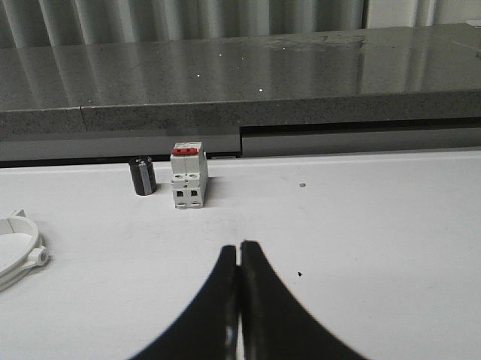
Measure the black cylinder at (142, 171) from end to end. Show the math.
Actual size ≈ 5.2 cm
Edge pixels: (139, 156), (147, 194)
Apparent size = sqrt((147 - 139)^2 + (194 - 156)^2) = 39 px
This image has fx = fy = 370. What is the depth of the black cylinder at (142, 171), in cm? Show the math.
Distance = focal length * actual size / apparent size = 370 * 5.2 / 39 = 49.3 cm
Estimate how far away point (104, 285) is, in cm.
36.0
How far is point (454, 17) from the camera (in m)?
1.043
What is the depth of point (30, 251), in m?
0.390
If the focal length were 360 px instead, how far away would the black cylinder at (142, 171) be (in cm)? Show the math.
Distance = focal length * actual size / apparent size = 360 * 5.2 / 39 = 48.0 cm
